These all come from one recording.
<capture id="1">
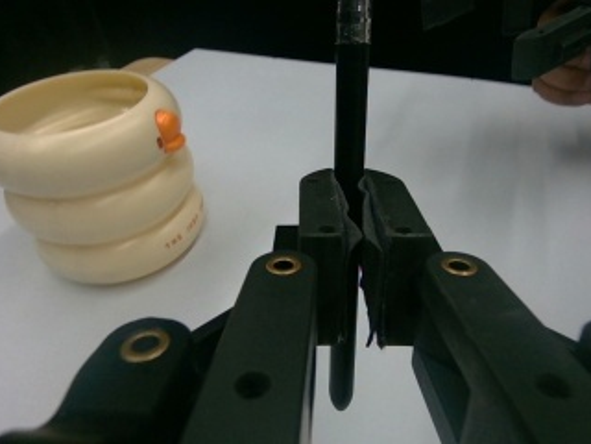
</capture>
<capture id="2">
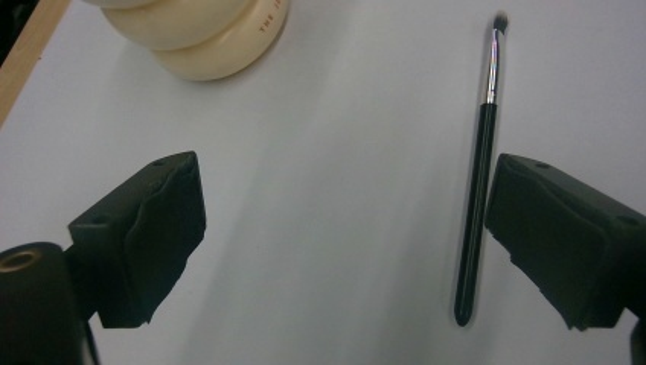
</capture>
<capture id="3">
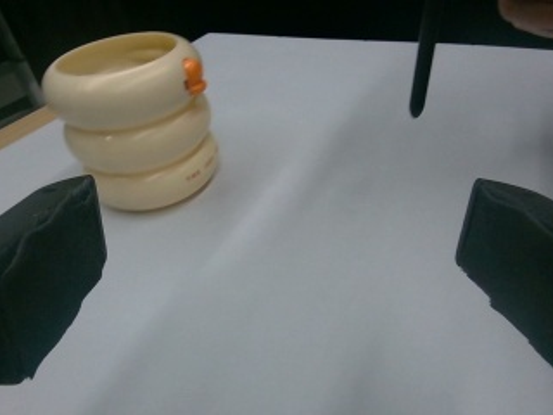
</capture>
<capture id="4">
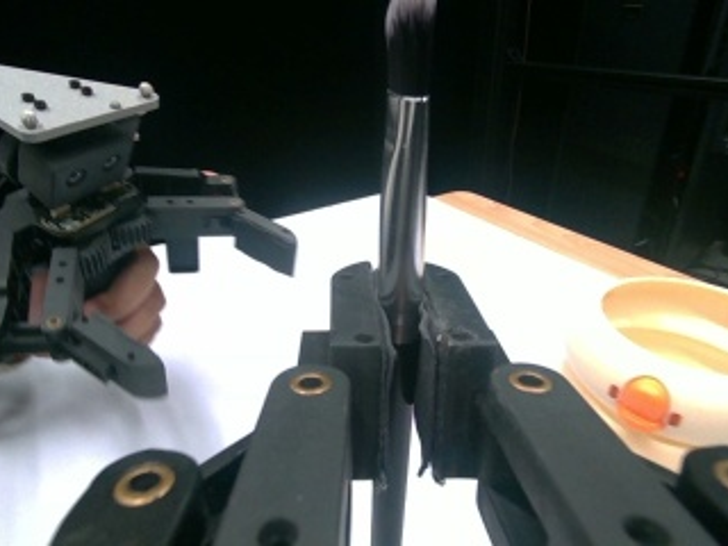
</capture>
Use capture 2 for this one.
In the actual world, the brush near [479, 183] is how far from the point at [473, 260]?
Approximately 3.7 cm
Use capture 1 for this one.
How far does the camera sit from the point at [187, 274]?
Approximately 25.5 cm
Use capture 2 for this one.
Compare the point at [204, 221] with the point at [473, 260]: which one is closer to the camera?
The point at [204, 221]
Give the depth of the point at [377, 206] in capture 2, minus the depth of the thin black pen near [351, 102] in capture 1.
8.7 cm
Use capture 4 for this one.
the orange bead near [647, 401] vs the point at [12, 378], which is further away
The point at [12, 378]
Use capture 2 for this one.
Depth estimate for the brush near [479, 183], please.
Approximately 15.7 cm
